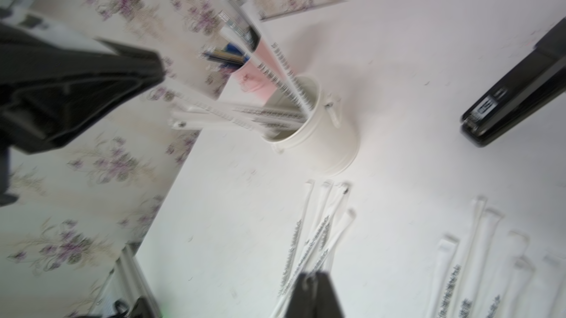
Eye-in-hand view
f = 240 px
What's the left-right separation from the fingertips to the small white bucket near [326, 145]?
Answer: Right 21 mm
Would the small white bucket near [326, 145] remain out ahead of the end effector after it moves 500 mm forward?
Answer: No
